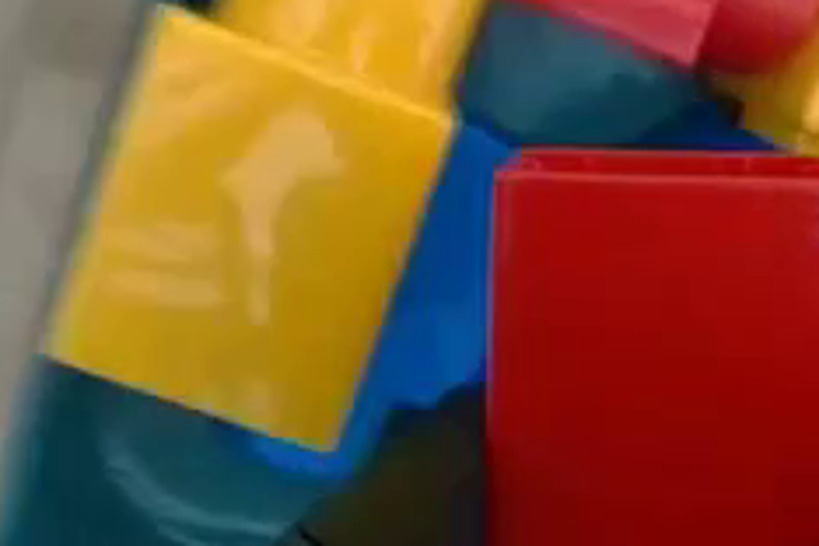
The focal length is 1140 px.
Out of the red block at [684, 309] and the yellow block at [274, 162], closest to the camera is the red block.
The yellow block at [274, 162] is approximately 3.1 cm in width.
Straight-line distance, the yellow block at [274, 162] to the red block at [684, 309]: 4.9 cm.
